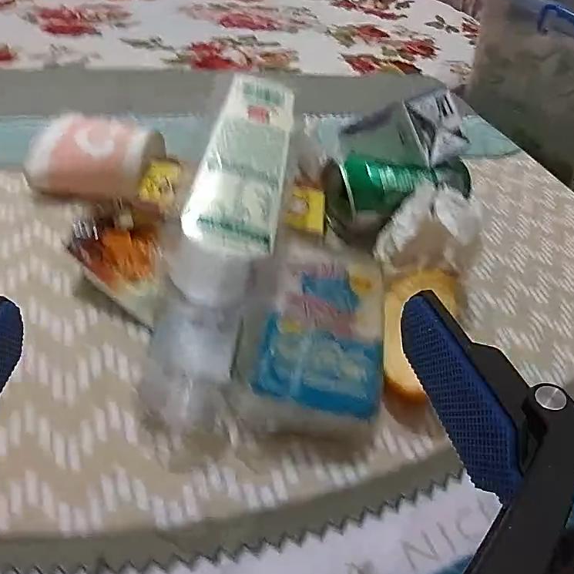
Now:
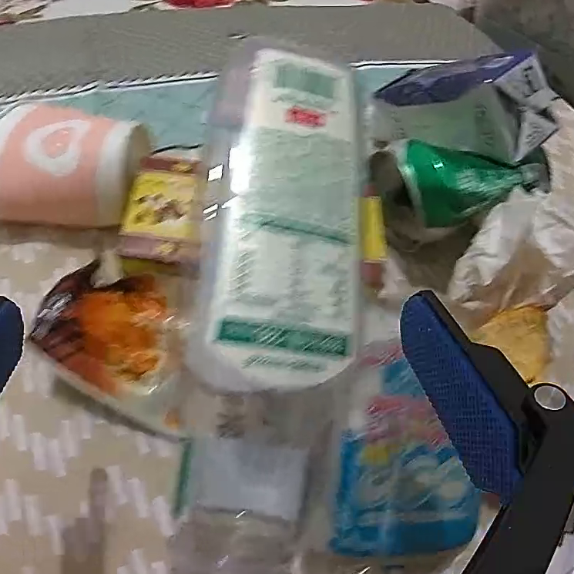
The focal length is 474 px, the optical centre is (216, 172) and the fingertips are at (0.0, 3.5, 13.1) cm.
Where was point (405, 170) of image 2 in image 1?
[343, 172]
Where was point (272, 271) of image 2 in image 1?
[224, 190]
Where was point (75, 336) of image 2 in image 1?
[97, 252]
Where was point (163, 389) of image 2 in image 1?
[151, 294]
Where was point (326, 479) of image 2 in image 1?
[252, 340]
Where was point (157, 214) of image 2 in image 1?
[163, 188]
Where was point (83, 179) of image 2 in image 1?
[114, 160]
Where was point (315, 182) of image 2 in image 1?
[260, 150]
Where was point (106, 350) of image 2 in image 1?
[117, 262]
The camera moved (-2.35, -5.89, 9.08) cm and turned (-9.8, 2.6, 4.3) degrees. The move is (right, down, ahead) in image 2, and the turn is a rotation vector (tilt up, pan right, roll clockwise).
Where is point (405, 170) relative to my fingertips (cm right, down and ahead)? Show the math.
Same point in image 1: (343, 172)
Lens distortion: small
Corrected for the turn = (343, 172) rotated by (9.8, -2.6, -4.3) degrees = (319, 82)
Shift in y = 82 − 170 = -88 px
Pixels from centre = 82 − 172 = -90 px
Depth = (focal length × move down − pixels from centre × move ahead) / shift = (474 × (-5.89) − (-90) × 9.08) / (-88) = (-2791.86 − (-817.2)) / (-88) = -1974.66 / (-88) = 22.4 cm
Right of the camera ≈ 9.5 cm
Down from the camera ≈ -0.1 cm
From the fingertips = (right, down, depth) − fingertips = (9.5, -0.1, 22.4) − (0.0, 3.5, 13.1) = (9.5, -3.6, 9.3) cm
Between the fingers? no
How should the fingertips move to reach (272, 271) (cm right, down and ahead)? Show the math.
Same point in image 1: (224, 190)
Lens distortion: small
Corrected for the turn = (224, 190) rotated by (9.8, -2.6, -4.3) degrees = (201, 109)
Shift in y = 109 − 271 = -162 px
Pixels from centre = 109 − 172 = -63 px
Depth = (focal length × move down − pixels from centre × move ahead) / shift = (474 × (-5.89) − (-63) × 9.08) / (-162) = (-2791.86 − (-572.04)) / (-162) = -2219.82 / (-162) = 13.7 cm
Right of the camera = (x − centre x) × depth / focal length = (272 − 216) × 13.7 / 474 = 1.6 cm
Down from the camera = (y − centre y) × depth / focal length = (271 − 172) × 13.7 / 474 = 2.9 cm
From the fingertips = (right, down, depth) − fingertips = (1.6, 2.9, 13.7) − (0.0, 3.5, 13.1) = (1.6, -0.6, 0.6) cm
Between the fingers? maybe
